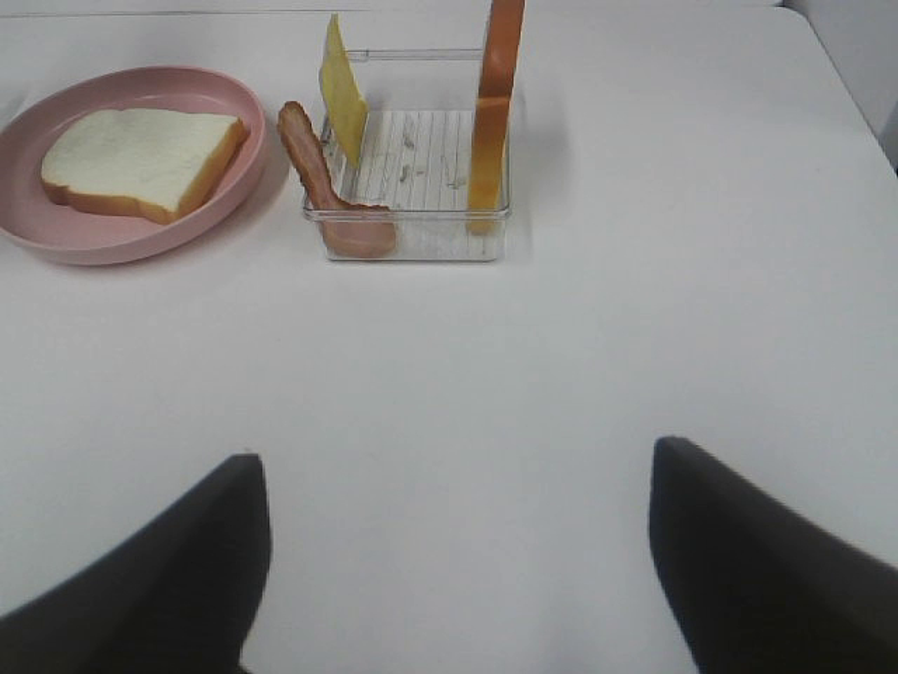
Operator: The pinkish ham strip seen at (312, 167) — how much sideways and how much up or down to line up?
Robot: Left 7.8 centimeters, up 0.0 centimeters.
Operator: How far does the camera sit from the pinkish ham strip seen at (312, 167)?
Robot: 43.5 centimeters.
